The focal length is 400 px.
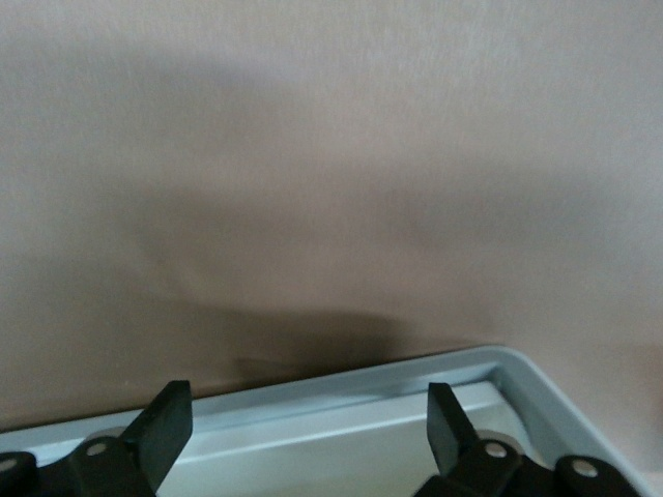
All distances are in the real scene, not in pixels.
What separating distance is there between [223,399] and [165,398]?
35 mm

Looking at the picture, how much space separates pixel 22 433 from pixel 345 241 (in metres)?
0.149

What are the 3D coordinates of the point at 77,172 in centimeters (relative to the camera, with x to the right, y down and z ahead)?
(-8.4, -2.6, 12.9)

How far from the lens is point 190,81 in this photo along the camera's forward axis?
12.2cm

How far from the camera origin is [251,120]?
0.423 ft

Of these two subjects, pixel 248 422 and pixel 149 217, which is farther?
pixel 248 422

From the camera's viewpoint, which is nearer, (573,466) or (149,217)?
(573,466)

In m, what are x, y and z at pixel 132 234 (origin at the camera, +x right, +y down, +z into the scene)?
(-0.071, -0.006, 0.140)

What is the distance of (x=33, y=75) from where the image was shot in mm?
117

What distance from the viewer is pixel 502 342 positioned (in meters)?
0.179

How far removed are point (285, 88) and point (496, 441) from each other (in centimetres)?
12.0

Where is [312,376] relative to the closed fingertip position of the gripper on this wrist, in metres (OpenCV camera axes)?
(0.001, -0.008, 0.011)

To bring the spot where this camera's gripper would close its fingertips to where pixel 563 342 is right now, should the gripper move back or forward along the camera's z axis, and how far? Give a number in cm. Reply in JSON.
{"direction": "forward", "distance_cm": 1.9}

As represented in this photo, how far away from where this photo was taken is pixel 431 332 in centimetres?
17.2

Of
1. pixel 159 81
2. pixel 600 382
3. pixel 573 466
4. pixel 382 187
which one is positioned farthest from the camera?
pixel 600 382

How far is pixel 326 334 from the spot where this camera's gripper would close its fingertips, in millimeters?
29

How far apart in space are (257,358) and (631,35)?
178mm

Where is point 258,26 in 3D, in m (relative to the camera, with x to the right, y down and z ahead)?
(-0.023, -0.067, 0.118)

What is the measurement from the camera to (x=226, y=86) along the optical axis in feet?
0.407

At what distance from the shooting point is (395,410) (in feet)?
0.518

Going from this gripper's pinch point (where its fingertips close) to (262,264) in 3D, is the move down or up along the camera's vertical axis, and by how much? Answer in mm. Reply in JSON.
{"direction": "up", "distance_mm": 58}

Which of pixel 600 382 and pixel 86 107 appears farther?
pixel 600 382

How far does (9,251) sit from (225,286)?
0.073m

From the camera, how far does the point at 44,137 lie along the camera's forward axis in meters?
0.124

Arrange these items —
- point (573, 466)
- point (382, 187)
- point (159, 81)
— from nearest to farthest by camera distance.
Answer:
point (573, 466), point (159, 81), point (382, 187)

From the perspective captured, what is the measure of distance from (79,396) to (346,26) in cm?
17.4

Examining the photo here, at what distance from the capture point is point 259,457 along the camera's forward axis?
15.3 centimetres
